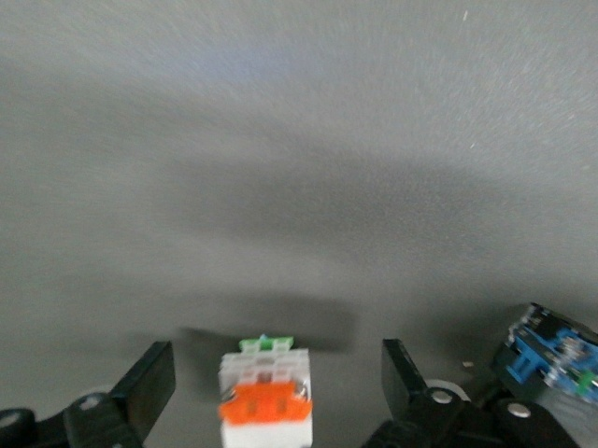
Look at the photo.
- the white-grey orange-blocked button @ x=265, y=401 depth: 0.141 m
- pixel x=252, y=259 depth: 0.150 m
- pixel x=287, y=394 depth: 0.142 m
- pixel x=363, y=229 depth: 0.148 m
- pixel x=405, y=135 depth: 0.136 m
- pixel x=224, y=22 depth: 0.120 m
